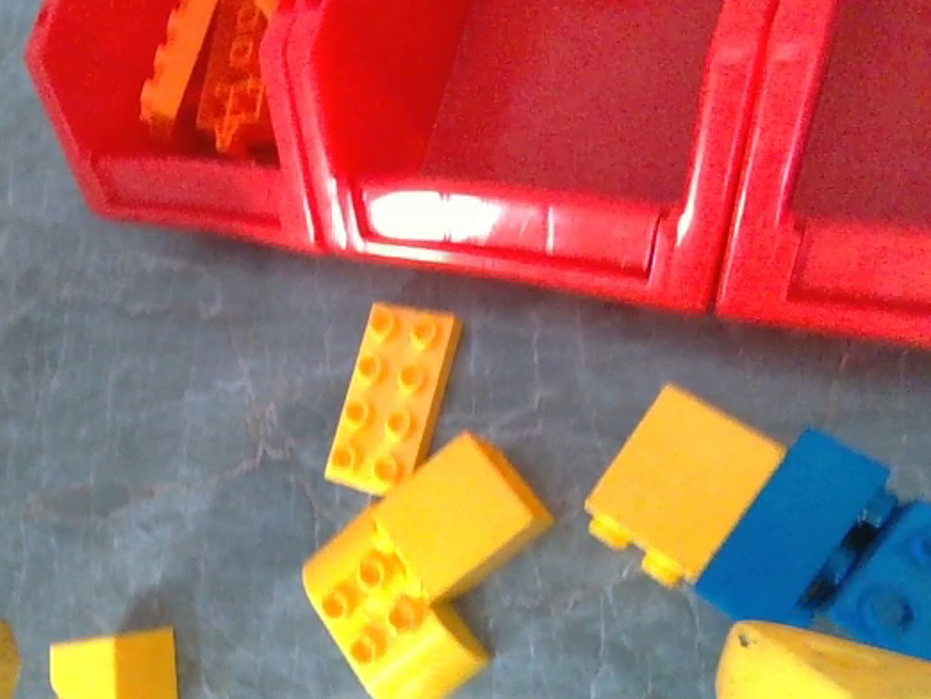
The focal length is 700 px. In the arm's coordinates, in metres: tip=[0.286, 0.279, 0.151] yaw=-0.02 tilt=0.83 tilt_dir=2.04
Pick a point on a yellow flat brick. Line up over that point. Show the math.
Yellow flat brick: at (395, 402)
Where the gripper would land: (572, 612)
Offset right in the picture ≈ -0.051 m
Offset up in the picture ≈ 0.068 m
Picture right, in the arm's axes = (cos(yaw), sin(yaw)) = (cos(-0.02), sin(-0.02)) = (1.000, -0.020)
Picture up, in the arm's axes = (-sin(yaw), cos(yaw)) = (0.020, 1.000)
Move = offset right × picture right + offset up × picture up = -0.051 × (1.000, -0.020) + 0.068 × (0.020, 1.000) = (-0.050, 0.069) m
Target = tip + move = (0.286, 0.279) + (-0.050, 0.069) = (0.236, 0.348) m
Length of the move = √((-0.050)² + 0.069²) = 0.085 m
Lined up before moving (within 0.02 m)? 0.085 ≥ 0.02, so no
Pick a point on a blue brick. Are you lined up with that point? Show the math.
Blue brick: at (792, 523)
Where the gripper would land: (572, 612)
Offset right in the picture ≈ 0.059 m
Offset up in the picture ≈ 0.022 m
Picture right, in the arm's axes = (cos(yaw), sin(yaw)) = (cos(-0.02), sin(-0.02)) = (1.000, -0.020)
Picture up, in the arm's axes = (-sin(yaw), cos(yaw)) = (0.020, 1.000)
Move = offset right × picture right + offset up × picture up = 0.059 × (1.000, -0.020) + 0.022 × (0.020, 1.000) = (0.059, 0.021) m
Target = tip + move = (0.286, 0.279) + (0.059, 0.021) = (0.345, 0.300) m
Length of the move = √(0.059² + 0.021²) = 0.063 m
Lined up (within 0.02 m)? 0.063 ≥ 0.02, so no
